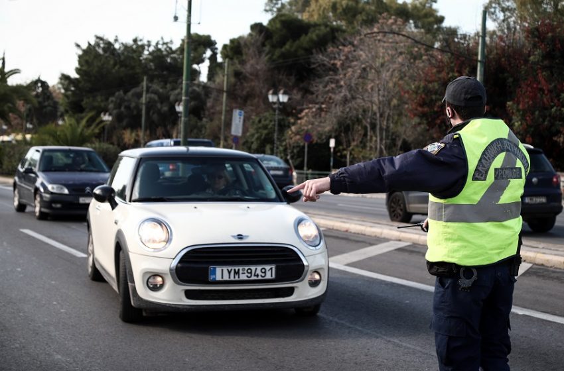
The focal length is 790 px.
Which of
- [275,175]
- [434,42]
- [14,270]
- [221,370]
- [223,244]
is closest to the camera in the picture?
[221,370]

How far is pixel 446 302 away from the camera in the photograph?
3.50 m

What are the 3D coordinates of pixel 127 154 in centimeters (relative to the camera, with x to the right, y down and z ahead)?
(-160, -33, 826)

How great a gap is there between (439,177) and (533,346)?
121 inches

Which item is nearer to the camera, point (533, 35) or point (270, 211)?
point (270, 211)

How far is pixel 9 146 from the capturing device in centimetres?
4081

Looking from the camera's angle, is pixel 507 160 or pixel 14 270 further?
pixel 14 270

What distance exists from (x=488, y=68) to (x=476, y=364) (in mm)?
30528

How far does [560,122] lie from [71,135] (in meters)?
21.0

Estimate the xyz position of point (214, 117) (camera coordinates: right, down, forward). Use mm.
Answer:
(-5187, -5238, 61156)

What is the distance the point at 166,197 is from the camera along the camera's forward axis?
722 cm

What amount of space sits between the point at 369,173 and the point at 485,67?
30433mm

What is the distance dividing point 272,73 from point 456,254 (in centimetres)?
5629

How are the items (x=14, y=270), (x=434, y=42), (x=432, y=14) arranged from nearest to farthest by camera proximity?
(x=14, y=270) < (x=434, y=42) < (x=432, y=14)

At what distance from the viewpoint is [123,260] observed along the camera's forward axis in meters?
6.50

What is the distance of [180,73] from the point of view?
79.6m

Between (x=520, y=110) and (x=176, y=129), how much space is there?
125 feet

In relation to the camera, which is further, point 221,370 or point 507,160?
point 221,370

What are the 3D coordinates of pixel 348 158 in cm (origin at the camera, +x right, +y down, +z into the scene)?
(359, -150, 4316)

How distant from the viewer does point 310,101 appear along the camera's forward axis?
53781 mm

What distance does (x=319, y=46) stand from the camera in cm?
5878

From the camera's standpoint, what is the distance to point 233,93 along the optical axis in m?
60.2

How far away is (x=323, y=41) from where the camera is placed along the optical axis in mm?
58594
